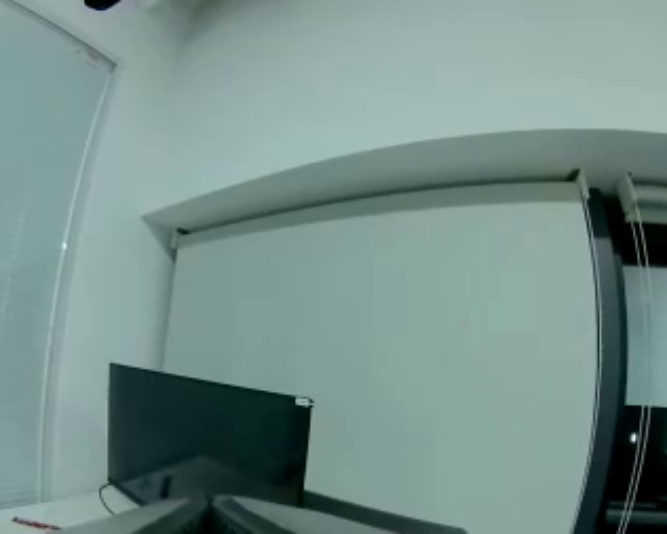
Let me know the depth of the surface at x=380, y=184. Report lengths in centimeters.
95.5 cm or so.
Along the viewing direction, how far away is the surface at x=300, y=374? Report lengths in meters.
Looks like 0.873 m.
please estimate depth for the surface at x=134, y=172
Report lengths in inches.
Somewhere near 42.4 in.
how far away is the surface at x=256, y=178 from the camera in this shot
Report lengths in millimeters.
The surface at x=256, y=178 sits about 934 mm away.
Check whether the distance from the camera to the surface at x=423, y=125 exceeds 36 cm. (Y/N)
Y
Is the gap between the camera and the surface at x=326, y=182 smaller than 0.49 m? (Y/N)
N
